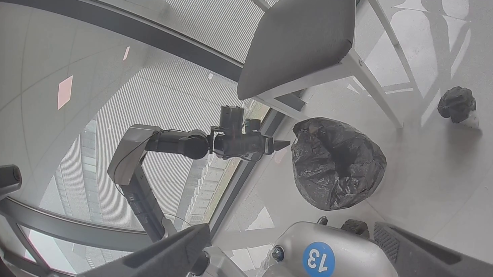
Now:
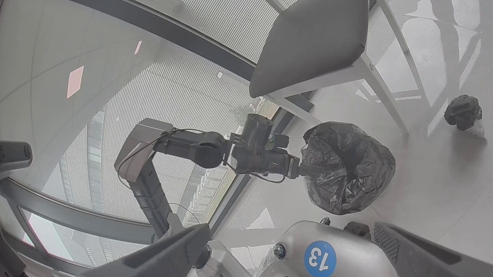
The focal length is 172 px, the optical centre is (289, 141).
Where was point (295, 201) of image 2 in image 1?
[291, 201]
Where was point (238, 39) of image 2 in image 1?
[225, 40]
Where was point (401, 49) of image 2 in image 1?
[390, 42]
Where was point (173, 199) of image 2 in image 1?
[169, 205]
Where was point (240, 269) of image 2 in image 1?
[240, 275]
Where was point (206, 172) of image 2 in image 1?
[203, 174]
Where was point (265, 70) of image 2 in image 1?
[252, 71]
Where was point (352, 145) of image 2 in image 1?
[343, 143]
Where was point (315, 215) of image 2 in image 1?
[312, 215]
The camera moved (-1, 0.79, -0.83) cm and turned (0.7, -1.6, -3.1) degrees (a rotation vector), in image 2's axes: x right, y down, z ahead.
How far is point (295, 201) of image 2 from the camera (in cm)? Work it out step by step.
In image 1: (291, 201)
Lens distortion: small
Corrected for the turn = (291, 201) rotated by (-0.7, 1.6, 3.1) degrees = (293, 204)
Parallax in y = 204 − 201 = 3 px, too small to triangulate
Estimated depth ≈ 82.6 cm
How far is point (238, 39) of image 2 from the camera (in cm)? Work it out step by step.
In image 1: (225, 40)
Lens distortion: too large to triangulate
Estimated depth ≈ 72.8 cm
